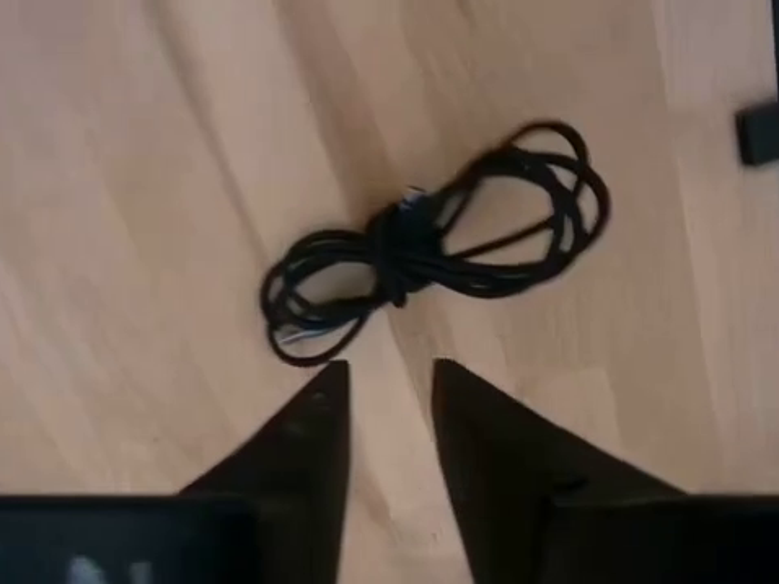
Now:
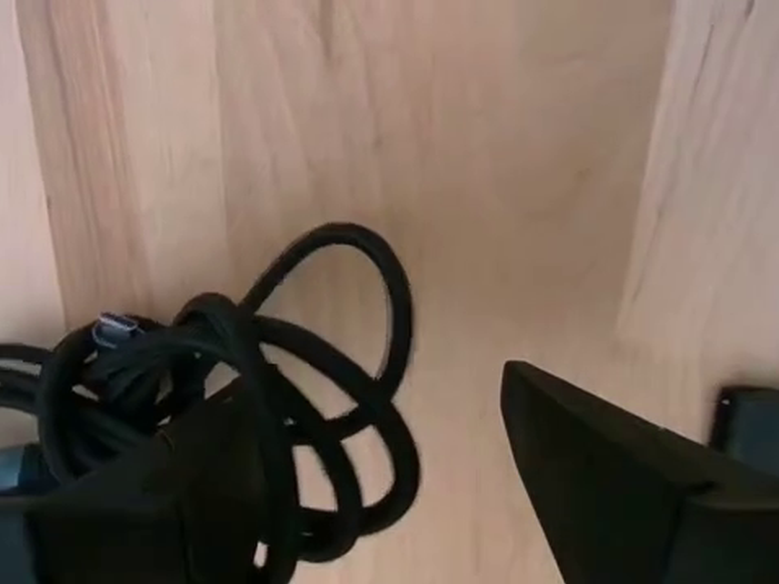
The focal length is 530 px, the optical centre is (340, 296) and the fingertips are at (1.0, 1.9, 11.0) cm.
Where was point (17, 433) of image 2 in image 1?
[353, 281]
